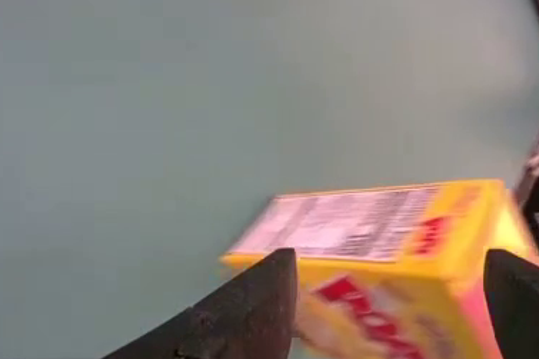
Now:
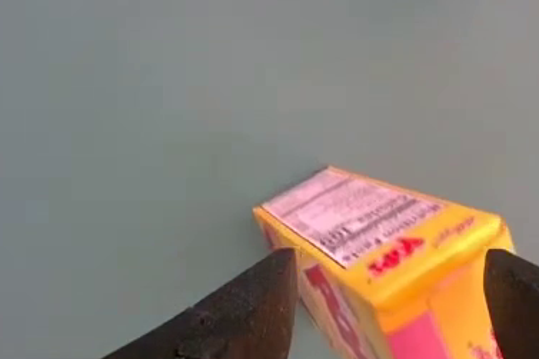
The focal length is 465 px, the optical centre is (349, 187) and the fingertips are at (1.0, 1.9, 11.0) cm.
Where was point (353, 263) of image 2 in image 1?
[398, 255]
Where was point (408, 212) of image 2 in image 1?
[408, 202]
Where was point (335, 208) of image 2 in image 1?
[330, 223]
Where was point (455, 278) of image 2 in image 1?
[490, 235]
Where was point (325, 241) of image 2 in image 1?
[343, 251]
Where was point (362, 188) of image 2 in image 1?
[337, 200]
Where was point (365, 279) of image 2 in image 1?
[422, 261]
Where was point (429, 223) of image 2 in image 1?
[440, 203]
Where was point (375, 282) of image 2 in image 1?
[434, 260]
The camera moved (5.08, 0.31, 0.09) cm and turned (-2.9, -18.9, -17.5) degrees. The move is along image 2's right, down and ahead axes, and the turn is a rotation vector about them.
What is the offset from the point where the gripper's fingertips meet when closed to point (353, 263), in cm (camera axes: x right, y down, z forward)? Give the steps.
In image 1: (398, 255)
Lens distortion: small
With the camera's turn undone = (398, 255) rotated by (2.9, 18.9, 17.5) degrees = (539, 273)
Disparity in x = 539 - 353 = 186 px
Pixels from centre = 539 - 349 = 190 px
Depth = (focal length · move right - pixels from centre · move ahead) / disparity = (465 · 5.08 - 190 · 0.09) / 186 = (2362.2 - 17.1) / 186 = 2345.1 / 186 = 12.6 cm
Right of the camera = (x - centre x) · depth / focal length = (353 - 349) · 12.6 / 465 = 0.1 cm
Down from the camera = (y - centre y) · depth / focal length = (263 - 187) · 12.6 / 465 = 2.1 cm
Offset = (right, down, depth) - fingertips = (0.1, 2.1, 12.6) - (1.0, 1.9, 11.0) = (-0.9, 0.2, 1.6) cm
Is that point where the fingertips would close? maybe
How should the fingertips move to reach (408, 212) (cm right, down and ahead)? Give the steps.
In image 1: (408, 202)
Lens distortion: small
With the camera's turn undone = (408, 202) rotated by (2.9, 18.9, 17.5) degrees = (570, 223)
Disparity in x = 570 - 408 = 162 px
Pixels from centre = 570 - 349 = 221 px
Depth = (focal length · move right - pixels from centre · move ahead) / disparity = (465 · 5.08 - 221 · 0.09) / 162 = (2362.2 - 19.89) / 162 = 2342.31 / 162 = 14.5 cm
Right of the camera = (x - centre x) · depth / focal length = (408 - 349) · 14.5 / 465 = 1.8 cm
Down from the camera = (y - centre y) · depth / focal length = (212 - 187) · 14.5 / 465 = 0.8 cm
Offset = (right, down, depth) - fingertips = (1.8, 0.8, 14.5) - (1.0, 1.9, 11.0) = (0.8, -1.1, 3.5) cm
Is that point where the fingertips would close? no
